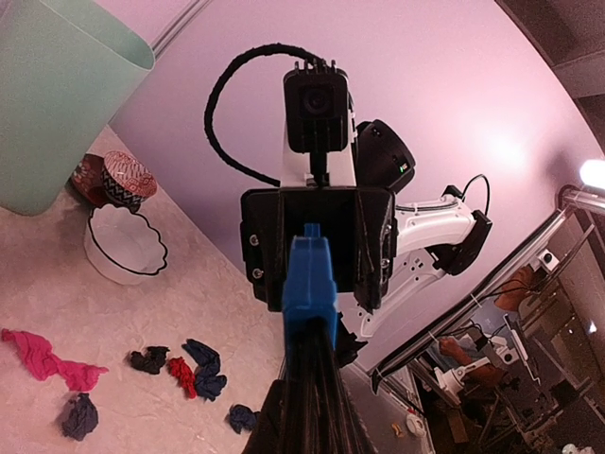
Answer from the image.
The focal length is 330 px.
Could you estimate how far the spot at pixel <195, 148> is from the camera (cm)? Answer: 77.2 centimeters
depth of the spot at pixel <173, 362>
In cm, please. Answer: 39.0 centimeters
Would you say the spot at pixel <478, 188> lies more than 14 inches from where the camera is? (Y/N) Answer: Y
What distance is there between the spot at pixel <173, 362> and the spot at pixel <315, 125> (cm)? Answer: 35.9 centimeters
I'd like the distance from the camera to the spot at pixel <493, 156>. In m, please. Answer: 0.690 meters
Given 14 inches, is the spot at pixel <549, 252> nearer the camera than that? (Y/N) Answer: N
